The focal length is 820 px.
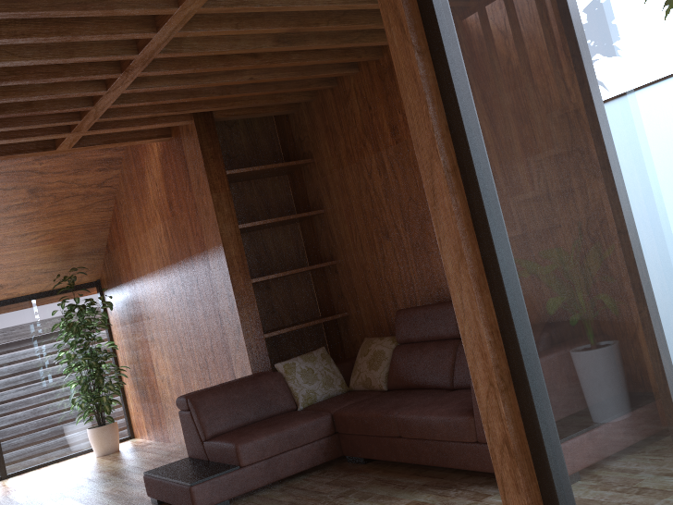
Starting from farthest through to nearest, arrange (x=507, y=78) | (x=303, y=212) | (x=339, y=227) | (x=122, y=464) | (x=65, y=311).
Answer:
1. (x=65, y=311)
2. (x=122, y=464)
3. (x=303, y=212)
4. (x=339, y=227)
5. (x=507, y=78)

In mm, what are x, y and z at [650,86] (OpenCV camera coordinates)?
(666, -352, 1717)

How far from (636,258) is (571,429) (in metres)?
0.52

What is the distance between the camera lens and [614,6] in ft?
5.75

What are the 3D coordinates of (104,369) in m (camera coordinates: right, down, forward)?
(-2.16, 1.09, 7.72)

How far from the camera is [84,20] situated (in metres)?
3.51

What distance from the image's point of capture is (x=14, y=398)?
7506mm

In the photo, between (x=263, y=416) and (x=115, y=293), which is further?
(x=115, y=293)

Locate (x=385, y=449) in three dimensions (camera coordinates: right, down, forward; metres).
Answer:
(0.26, 1.03, 4.34)

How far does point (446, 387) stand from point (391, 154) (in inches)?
59.9

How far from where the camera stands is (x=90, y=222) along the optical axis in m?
7.28

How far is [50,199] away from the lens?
6.81 metres

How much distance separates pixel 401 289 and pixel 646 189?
3561mm

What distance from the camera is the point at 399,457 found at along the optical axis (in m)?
4.24

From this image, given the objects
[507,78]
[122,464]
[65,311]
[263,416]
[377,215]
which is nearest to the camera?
[507,78]

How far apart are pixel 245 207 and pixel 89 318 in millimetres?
2094

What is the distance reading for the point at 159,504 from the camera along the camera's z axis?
190 inches

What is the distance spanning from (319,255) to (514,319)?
3979 millimetres

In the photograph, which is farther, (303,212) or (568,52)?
(303,212)

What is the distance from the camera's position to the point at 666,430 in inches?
73.1

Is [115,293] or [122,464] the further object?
[115,293]

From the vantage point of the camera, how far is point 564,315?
6.72 ft

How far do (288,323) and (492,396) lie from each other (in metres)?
3.98
